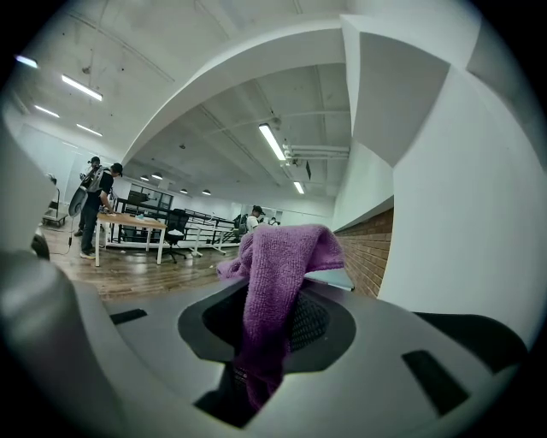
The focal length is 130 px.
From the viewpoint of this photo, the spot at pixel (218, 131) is 2.815 meters away.
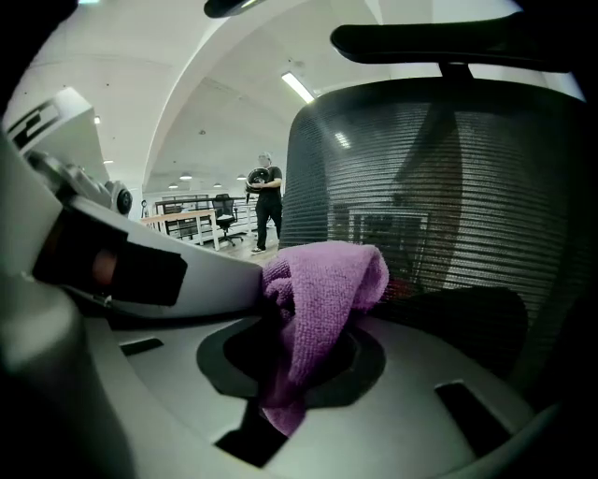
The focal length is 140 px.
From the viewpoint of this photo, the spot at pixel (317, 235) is 0.152 meters away.
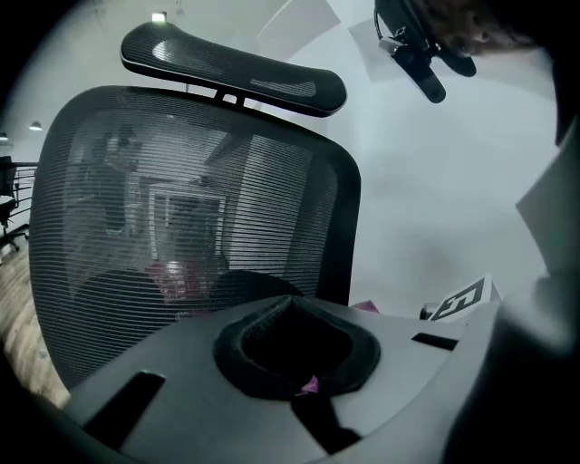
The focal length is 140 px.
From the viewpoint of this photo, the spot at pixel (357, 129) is 0.335 meters away.
